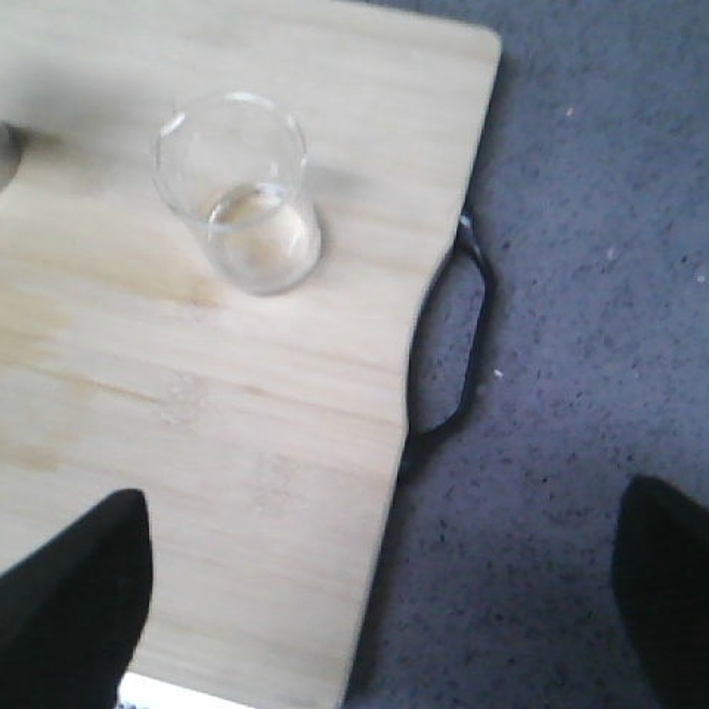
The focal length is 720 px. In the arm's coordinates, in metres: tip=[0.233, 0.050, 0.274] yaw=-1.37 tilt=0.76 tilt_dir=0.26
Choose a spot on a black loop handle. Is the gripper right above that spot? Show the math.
Black loop handle: at (452, 340)
Going straight down, the gripper lands at: (418, 594)
Error right in the picture: about 0.019 m
Error up in the picture: about 0.097 m
Picture right, in the arm's axes = (cos(yaw), sin(yaw)) = (cos(-1.37), sin(-1.37)) = (0.199, -0.980)
Picture up, in the arm's axes = (-sin(yaw), cos(yaw)) = (0.980, 0.199)
Move = error right * picture right + error up * picture up = 0.019 * (0.199, -0.980) + 0.097 * (0.980, 0.199) = (0.099, 0.001) m
Goal = tip + move = (0.233, 0.050) + (0.099, 0.001) = (0.332, 0.051) m
Distance to move = sqrt(0.099^2 + 0.001^2) = 0.099 m
Lined up (within 0.02 m)? 0.099 >= 0.02, so no
